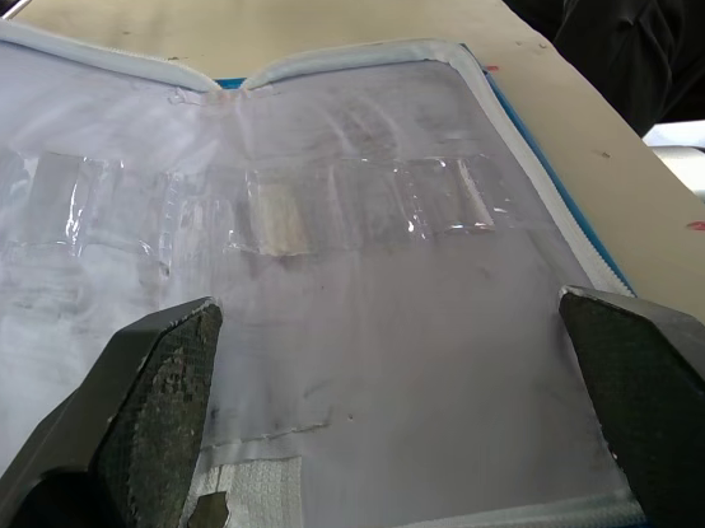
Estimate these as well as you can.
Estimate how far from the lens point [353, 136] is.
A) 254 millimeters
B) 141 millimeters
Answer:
B
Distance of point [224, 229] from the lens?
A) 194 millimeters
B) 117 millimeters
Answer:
B
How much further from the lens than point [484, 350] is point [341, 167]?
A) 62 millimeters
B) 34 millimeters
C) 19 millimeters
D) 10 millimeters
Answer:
B
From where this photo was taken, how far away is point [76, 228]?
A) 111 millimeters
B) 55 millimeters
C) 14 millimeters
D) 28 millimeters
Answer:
A
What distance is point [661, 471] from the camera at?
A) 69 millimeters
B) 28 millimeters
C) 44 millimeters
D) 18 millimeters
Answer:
A
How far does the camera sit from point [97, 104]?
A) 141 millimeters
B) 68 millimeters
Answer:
A
